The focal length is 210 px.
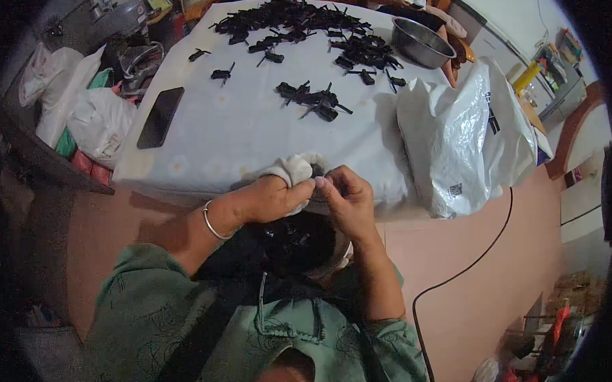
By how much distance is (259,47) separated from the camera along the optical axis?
0.448 metres

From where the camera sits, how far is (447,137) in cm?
28.6

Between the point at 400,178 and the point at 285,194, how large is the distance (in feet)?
0.763

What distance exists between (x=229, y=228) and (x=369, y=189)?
193mm

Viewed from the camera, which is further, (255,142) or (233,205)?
(255,142)

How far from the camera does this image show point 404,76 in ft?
1.500

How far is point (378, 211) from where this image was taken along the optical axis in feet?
1.301

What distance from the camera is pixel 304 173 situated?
240 millimetres

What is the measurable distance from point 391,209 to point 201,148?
0.382 metres

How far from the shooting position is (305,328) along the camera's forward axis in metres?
0.231

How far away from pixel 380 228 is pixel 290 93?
0.689 m

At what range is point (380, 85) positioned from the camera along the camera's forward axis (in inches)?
17.32

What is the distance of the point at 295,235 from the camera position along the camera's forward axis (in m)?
0.680

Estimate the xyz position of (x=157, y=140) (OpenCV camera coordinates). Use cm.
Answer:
(-30.2, -10.5, 33.6)

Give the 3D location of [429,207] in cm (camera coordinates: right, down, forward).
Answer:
(22.7, 3.0, 33.5)

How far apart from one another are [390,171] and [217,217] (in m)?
0.299

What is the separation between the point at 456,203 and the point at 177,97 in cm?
63.4

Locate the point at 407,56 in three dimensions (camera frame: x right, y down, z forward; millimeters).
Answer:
(324, -425, 496)

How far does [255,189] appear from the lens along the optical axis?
24.3cm
